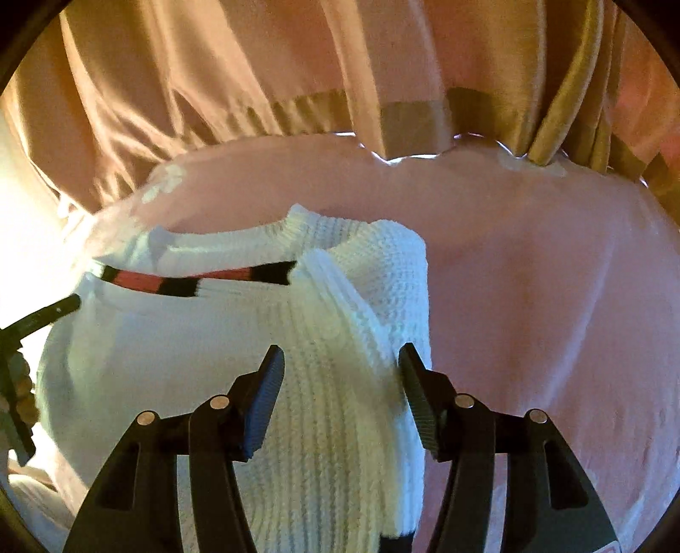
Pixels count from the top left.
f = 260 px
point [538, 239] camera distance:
20.3 cm
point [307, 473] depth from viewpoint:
10.4 cm
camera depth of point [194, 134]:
30.1 cm
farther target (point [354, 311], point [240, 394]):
point [354, 311]
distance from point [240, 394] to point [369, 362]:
6.4 cm
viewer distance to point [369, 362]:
12.3 cm
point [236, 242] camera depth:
25.0 cm
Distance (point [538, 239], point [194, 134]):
45.9 cm
